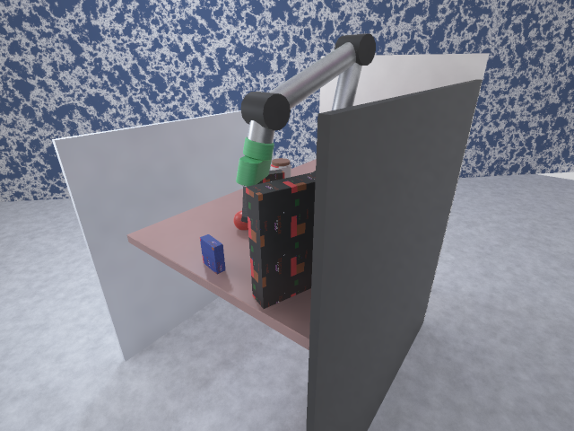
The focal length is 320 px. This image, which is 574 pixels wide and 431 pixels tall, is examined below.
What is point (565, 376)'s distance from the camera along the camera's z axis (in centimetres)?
146.6

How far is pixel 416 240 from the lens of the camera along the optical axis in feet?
3.419

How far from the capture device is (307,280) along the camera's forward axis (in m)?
0.740

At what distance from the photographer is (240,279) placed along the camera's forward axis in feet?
2.595

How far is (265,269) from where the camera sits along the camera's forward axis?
0.654 meters

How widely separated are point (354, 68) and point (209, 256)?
25.98 inches

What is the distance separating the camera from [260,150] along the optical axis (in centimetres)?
74.5

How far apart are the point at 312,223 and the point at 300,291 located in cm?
17.4

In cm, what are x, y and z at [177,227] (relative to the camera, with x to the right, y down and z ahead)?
(-36.2, 4.0, 104.3)

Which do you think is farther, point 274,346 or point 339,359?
point 274,346

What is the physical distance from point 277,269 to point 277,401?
38.24 inches

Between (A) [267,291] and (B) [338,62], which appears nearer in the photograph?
(A) [267,291]

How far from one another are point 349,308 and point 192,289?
1.303m

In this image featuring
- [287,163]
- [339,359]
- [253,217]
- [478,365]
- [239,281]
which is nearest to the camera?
[253,217]

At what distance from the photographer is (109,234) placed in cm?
132.0

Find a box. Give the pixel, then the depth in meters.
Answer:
[281,237], 0.646 meters

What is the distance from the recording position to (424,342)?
1648mm

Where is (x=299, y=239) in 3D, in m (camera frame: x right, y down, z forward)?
(0.026, 0.051, 0.676)
